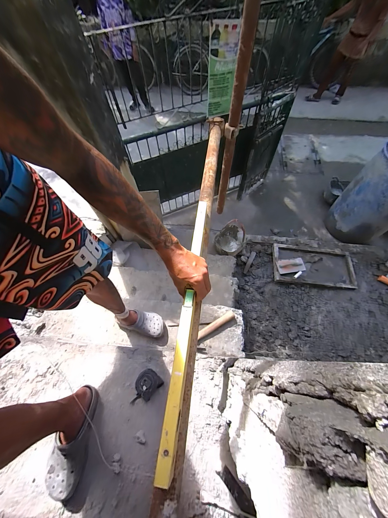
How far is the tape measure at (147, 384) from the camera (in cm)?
71.8
